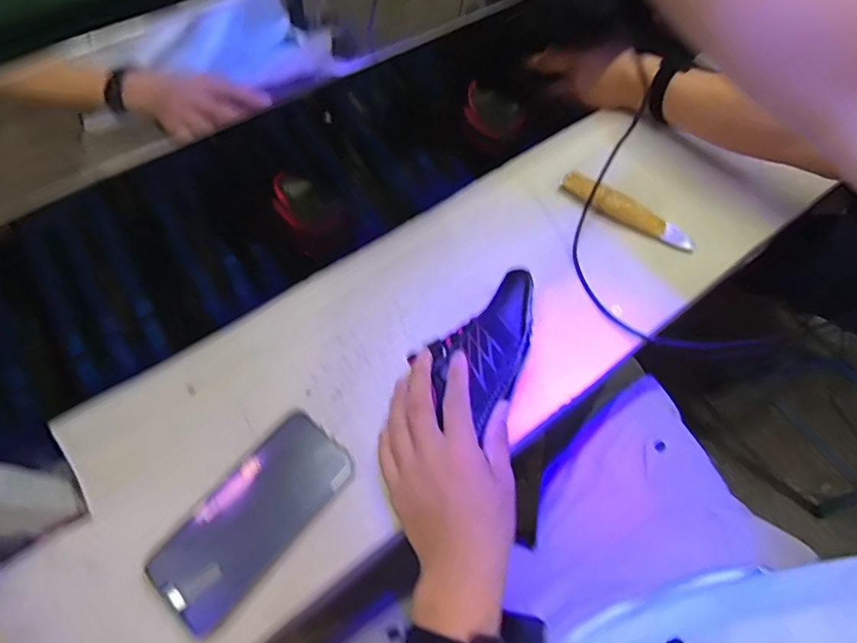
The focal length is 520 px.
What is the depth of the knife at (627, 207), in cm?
59.5
